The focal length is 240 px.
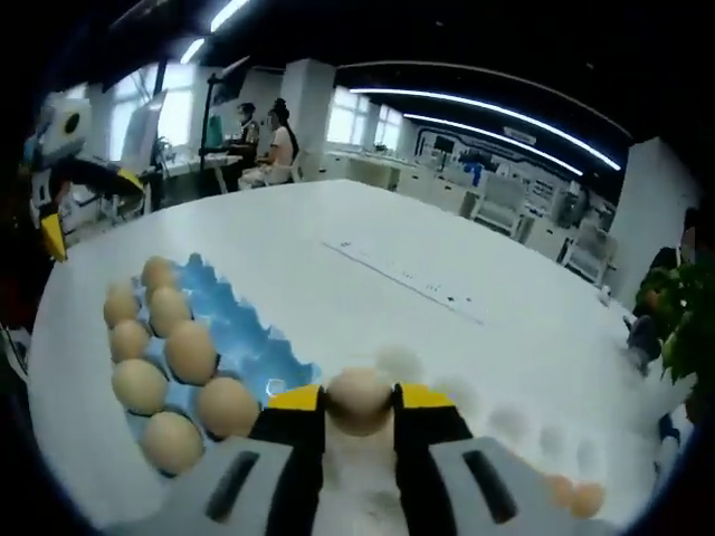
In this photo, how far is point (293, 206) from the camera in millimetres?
575

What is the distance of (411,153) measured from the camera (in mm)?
5935

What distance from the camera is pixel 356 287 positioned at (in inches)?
12.14

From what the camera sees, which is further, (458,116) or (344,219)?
(458,116)

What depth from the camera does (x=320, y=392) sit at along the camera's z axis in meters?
0.100

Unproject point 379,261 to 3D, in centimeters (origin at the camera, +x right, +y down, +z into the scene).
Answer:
(3.1, -2.4, 37.8)

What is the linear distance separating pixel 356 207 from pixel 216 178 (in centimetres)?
183.2

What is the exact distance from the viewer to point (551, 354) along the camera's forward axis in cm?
23.6

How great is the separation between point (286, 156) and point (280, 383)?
7.222 feet

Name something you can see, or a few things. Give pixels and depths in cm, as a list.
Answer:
- thin strip (408, 283): 33.8 cm
- white tray (497, 422): 15.5 cm
- pale brown egg (359, 399): 10.5 cm

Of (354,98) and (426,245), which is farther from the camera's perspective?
(354,98)

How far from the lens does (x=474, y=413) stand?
165mm

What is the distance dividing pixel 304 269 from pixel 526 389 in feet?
1.060

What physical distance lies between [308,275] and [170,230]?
341 mm

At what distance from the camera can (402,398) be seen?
9.0cm

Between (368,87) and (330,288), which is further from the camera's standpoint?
(368,87)

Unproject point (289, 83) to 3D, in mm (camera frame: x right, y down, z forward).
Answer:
(-1267, -3507, 3037)

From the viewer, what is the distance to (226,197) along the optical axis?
1.929 ft
